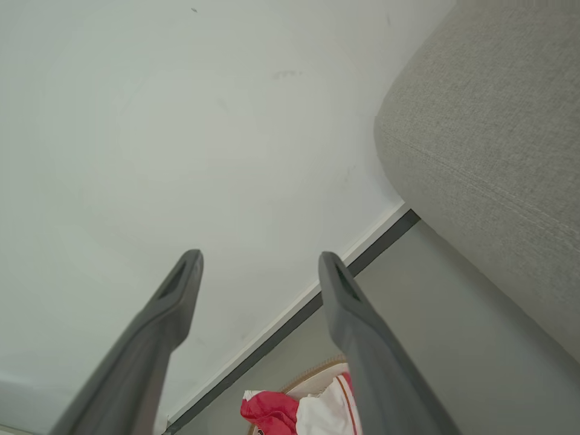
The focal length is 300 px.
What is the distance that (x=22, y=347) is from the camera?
2.220 feet

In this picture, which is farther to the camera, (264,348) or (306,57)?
(264,348)

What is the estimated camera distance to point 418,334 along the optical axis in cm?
55.8

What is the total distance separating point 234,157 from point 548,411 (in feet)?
1.978

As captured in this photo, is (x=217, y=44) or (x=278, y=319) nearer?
(x=217, y=44)

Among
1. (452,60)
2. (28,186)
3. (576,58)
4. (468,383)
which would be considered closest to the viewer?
(576,58)

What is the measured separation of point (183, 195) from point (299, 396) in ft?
1.452

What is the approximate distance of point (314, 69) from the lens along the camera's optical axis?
518mm

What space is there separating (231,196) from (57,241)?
0.378 metres

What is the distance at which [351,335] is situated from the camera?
0.079 meters

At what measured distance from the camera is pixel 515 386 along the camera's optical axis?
1.346ft

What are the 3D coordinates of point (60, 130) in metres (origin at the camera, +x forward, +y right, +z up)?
(0.481, -0.394, 0.151)

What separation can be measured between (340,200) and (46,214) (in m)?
0.599

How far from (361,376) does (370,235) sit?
2.124 feet

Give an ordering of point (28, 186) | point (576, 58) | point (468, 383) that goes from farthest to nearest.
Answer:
point (28, 186) → point (468, 383) → point (576, 58)

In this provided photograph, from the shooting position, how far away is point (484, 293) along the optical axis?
20.29 inches

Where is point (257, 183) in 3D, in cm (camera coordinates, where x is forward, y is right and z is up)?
(59.4, -6.5, 6.8)

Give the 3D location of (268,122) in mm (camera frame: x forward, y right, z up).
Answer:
(545, -40, 170)

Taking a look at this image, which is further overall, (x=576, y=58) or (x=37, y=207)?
(x=37, y=207)

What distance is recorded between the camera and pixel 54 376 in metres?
0.744

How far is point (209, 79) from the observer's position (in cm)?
49.3

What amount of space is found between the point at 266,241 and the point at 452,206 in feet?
1.414

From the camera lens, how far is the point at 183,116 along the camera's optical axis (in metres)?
0.512
